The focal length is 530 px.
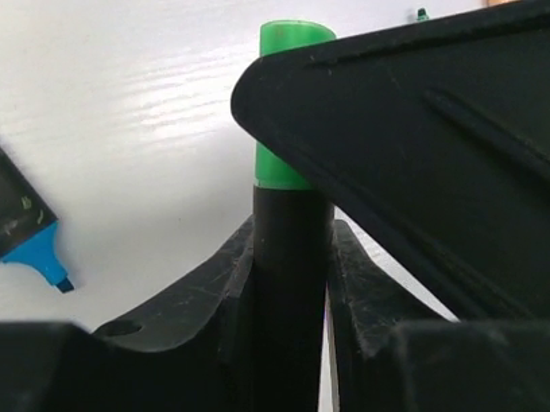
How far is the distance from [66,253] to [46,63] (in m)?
0.082

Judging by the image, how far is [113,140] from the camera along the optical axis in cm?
24.0

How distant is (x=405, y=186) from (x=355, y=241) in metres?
0.039

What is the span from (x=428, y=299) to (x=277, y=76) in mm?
240

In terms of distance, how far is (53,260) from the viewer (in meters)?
0.223

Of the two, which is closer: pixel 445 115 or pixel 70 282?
pixel 445 115

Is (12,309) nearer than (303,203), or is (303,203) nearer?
(303,203)

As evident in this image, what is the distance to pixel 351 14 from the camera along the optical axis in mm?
284

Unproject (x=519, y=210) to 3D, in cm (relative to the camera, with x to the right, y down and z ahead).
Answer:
(3.6, 0.1, 7.4)

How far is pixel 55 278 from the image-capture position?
22.4 centimetres

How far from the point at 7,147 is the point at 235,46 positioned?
0.366 ft

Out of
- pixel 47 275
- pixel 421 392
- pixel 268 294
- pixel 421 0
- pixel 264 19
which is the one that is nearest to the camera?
pixel 421 392

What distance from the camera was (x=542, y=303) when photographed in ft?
0.237

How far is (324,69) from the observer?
3.65 inches

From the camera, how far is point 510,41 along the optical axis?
7.6 centimetres

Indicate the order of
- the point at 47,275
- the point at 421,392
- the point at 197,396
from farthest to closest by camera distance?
the point at 47,275 > the point at 197,396 > the point at 421,392

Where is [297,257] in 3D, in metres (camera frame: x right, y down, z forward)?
(0.004, 0.010, 0.104)

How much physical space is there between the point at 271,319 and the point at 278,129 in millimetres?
35

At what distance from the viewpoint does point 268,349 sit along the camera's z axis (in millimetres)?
96

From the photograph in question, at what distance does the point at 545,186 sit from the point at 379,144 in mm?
27

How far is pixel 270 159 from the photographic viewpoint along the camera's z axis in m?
0.101

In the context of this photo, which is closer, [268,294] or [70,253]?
[268,294]

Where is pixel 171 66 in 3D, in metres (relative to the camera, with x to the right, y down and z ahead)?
(-0.048, -0.066, 0.249)
